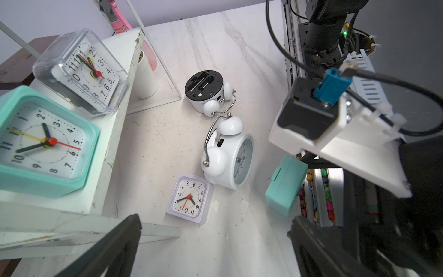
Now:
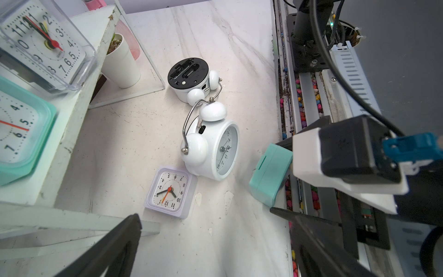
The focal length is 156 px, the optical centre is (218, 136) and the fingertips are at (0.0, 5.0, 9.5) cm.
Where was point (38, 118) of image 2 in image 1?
[86, 138]
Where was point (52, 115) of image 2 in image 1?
[96, 134]
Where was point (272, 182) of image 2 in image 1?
[287, 191]
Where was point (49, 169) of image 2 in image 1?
[97, 183]
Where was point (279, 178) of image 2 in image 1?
[294, 188]
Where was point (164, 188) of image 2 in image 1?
[184, 195]
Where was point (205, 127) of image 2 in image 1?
[223, 141]
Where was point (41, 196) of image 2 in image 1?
[93, 206]
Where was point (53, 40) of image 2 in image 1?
[97, 71]
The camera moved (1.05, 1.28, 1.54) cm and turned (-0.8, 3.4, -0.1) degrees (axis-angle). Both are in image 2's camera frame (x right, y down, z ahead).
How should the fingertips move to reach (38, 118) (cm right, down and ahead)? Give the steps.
Same point in image 1: (86, 138)
Lens distortion: small
Without the rotation = (86, 138) rotated by (0.8, -3.4, 0.1) degrees = (69, 136)
Disparity in x = 69 - 38 = 31 px
Pixels from centre = 69 - 218 = -149 px
Depth = (focal length * move right - pixels from centre * move ahead) / disparity = (156 * 1.05 - (-149) * 1.54) / 31 = (163.8 - (-229.46)) / 31 = 393.26 / 31 = 12.7 cm
Right of the camera ≈ -14.7 cm
Down from the camera ≈ -1.3 cm
From the fingertips = (right, down, depth) - fingertips = (-14.7, -1.3, 12.7) - (0.0, 5.0, 9.5) = (-14.7, -6.3, 3.2) cm
Would the fingertips close on that exact spot? no
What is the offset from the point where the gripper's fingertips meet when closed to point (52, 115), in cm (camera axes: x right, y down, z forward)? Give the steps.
Same point in image 1: (96, 134)
Lens distortion: small
Without the rotation = (96, 134) rotated by (0.8, -3.4, 0.1) degrees = (80, 131)
Disparity in x = 80 - 52 = 28 px
Pixels from centre = 80 - 218 = -138 px
Depth = (focal length * move right - pixels from centre * move ahead) / disparity = (156 * 1.05 - (-138) * 1.54) / 28 = (163.8 - (-212.52)) / 28 = 376.32 / 28 = 13.4 cm
Right of the camera = (x - centre x) * depth / focal length = (52 - 218) * 13.4 / 156 = -14.3 cm
Down from the camera = (y - centre y) * depth / focal length = (115 - 136) * 13.4 / 156 = -1.8 cm
From the fingertips = (right, down, depth) - fingertips = (-14.3, -1.8, 13.4) - (0.0, 5.0, 9.5) = (-14.3, -6.8, 3.9) cm
Would the fingertips close on that exact spot? no
